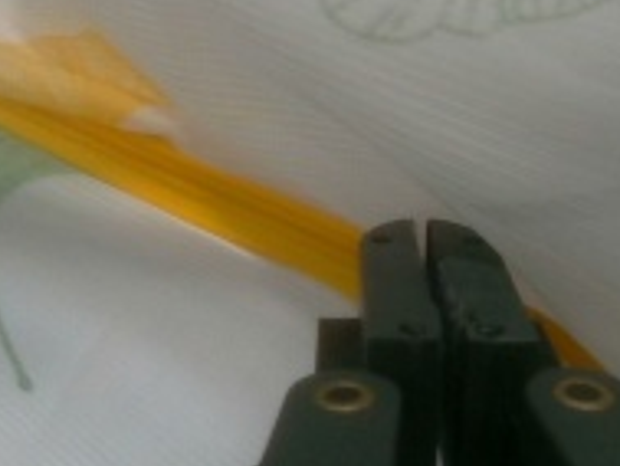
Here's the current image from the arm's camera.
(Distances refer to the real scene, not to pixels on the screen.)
Euclidean distance pixel (533, 234) to pixel (129, 326) - 80 millimetres
distance camera to pixel (129, 326) - 142 millimetres
depth margin pixel (310, 188) over pixel (480, 47) - 30 millimetres
spatial distance pixel (375, 119) to pixel (480, 47) - 20 millimetres
true distance pixel (211, 402) to pixel (145, 277) - 29 millimetres
pixel (211, 402) z distance from camera - 132 millimetres
camera-to-pixel (533, 234) distance - 106 millimetres
